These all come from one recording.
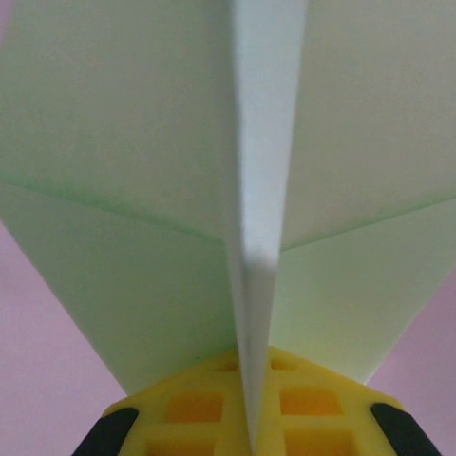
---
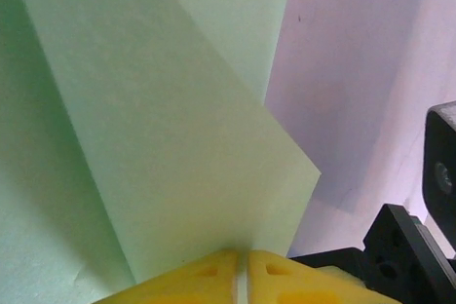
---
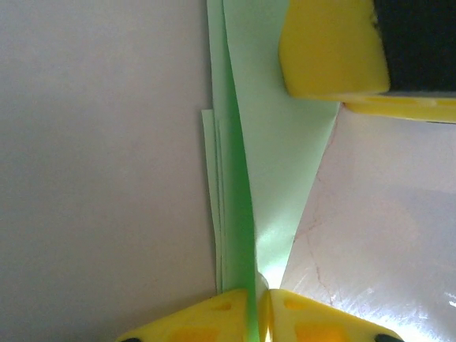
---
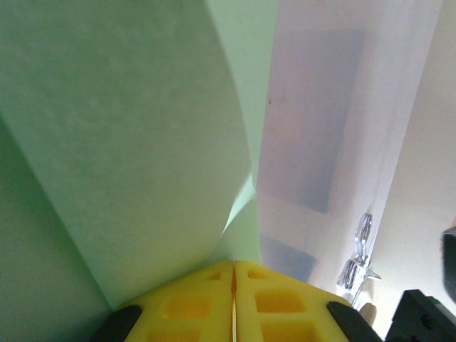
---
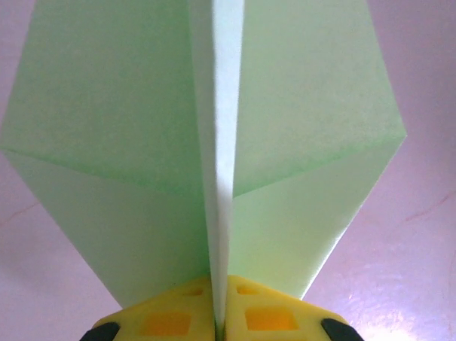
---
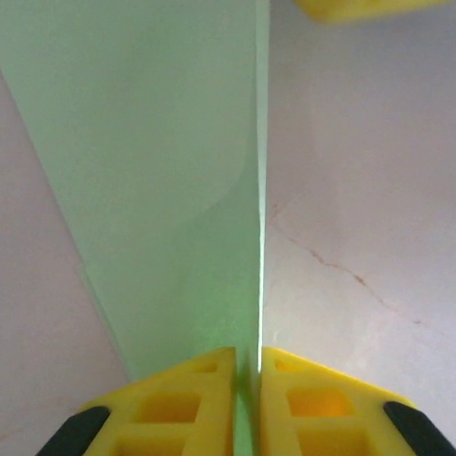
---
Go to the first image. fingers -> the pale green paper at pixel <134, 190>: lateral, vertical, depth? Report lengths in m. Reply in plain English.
0.036 meters left, 0.034 meters up and 0.036 meters forward to reach the pale green paper at pixel <134, 190>.
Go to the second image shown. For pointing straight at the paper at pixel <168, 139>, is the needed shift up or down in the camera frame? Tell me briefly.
Up, in its own frame.
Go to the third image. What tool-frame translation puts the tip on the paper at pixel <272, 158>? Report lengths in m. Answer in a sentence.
Head 0.004 meters right, 0.039 meters up and 0.021 meters forward.
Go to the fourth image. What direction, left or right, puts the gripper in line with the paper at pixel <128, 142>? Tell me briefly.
From what I can see, left.
